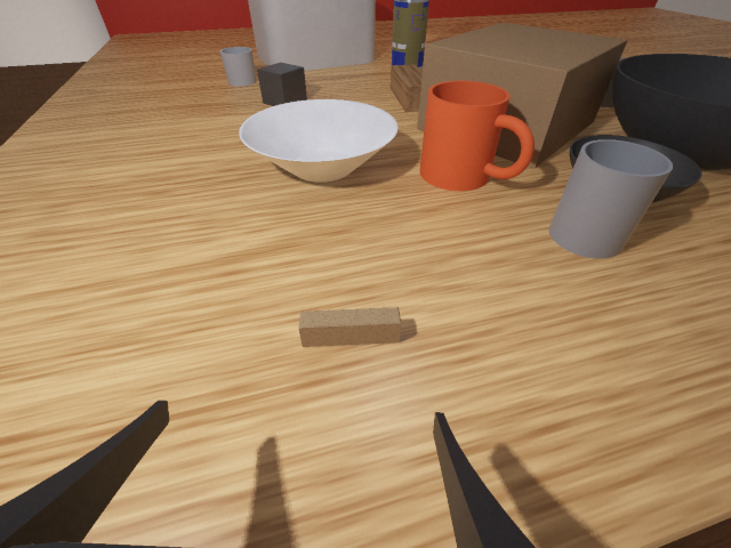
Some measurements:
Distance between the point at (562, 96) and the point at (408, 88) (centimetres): 20.0
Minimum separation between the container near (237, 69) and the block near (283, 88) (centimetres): 7.7
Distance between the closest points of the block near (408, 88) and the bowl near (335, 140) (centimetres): 11.0
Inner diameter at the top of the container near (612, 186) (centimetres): 5.0
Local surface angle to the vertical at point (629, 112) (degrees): 25
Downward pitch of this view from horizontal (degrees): 43
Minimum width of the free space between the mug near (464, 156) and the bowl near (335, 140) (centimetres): 2.4
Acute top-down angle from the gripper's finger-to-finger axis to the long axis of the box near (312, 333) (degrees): 5
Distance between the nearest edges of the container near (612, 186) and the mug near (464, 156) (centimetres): 3.6
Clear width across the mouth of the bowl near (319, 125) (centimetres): 14.3
